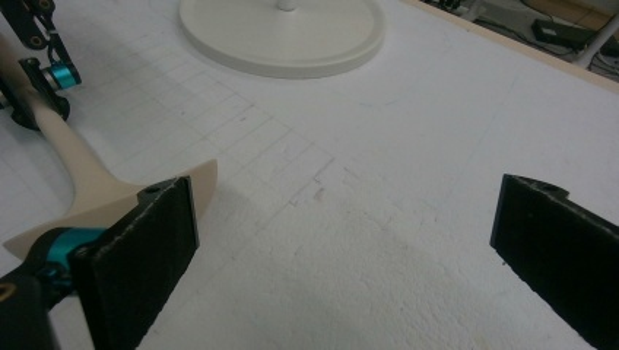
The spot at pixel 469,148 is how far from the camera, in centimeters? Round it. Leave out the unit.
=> 24
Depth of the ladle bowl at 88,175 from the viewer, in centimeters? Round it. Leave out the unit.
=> 18
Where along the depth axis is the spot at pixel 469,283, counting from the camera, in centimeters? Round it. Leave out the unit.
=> 17
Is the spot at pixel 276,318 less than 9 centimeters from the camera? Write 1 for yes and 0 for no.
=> 0
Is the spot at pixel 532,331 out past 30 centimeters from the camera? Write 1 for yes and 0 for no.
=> 0
